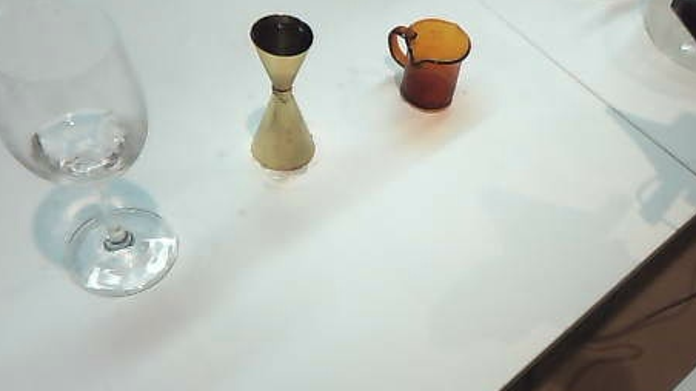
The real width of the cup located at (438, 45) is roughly 57 millimeters.
